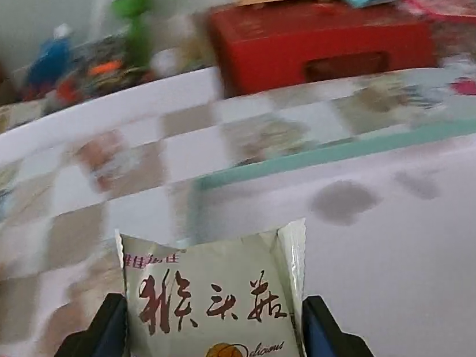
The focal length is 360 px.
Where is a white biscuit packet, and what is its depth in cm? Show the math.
Pixel: (211, 311)
Edge pixels: (128, 318), (301, 305)
Size in the image = √((301 - 128)² + (318 - 305)²) = 173 px
Actual size ≈ 5.4 cm
Distance from the camera = focal length · actual size / size in the image = 360 · 5.4 / 173 = 11.2 cm
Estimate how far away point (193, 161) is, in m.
0.334
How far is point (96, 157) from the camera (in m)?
0.365
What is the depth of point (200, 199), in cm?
27.8
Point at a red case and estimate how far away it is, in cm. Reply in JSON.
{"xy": [269, 46], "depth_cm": 43.8}
